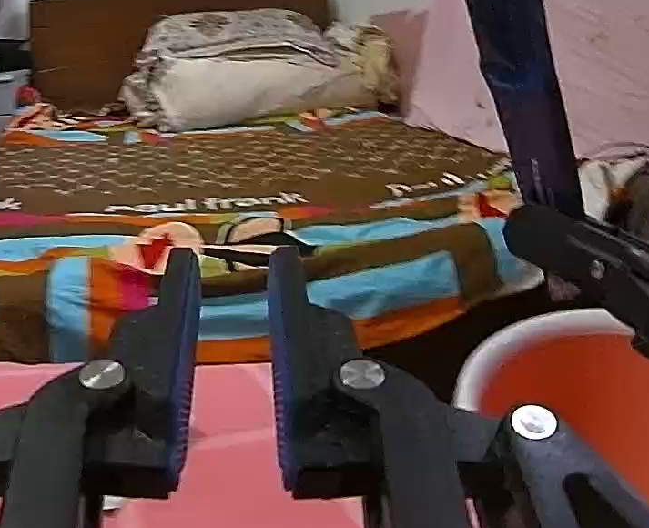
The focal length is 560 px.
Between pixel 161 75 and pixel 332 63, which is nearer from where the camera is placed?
pixel 161 75

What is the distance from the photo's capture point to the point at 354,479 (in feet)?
0.255

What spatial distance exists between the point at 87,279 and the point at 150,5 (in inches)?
79.32

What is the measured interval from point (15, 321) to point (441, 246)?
0.551 metres

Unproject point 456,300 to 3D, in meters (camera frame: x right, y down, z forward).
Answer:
(0.177, 0.054, 0.741)

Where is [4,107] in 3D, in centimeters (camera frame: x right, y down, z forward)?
(-121.5, -55.4, 181.6)

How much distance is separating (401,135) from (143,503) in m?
1.543

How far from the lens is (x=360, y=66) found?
84.93 inches

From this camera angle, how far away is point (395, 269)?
73.3 centimetres

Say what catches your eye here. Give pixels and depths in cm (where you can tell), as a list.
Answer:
- orange bin (559,396)
- bed (204,187): 122.8 cm

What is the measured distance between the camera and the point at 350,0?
2445 millimetres

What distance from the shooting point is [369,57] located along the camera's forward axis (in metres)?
2.157

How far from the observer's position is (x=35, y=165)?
136.7cm

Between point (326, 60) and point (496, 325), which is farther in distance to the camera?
point (326, 60)

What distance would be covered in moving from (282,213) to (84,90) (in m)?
1.612

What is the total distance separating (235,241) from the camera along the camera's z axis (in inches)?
34.99

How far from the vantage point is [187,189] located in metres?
1.210

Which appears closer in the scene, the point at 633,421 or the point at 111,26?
the point at 633,421
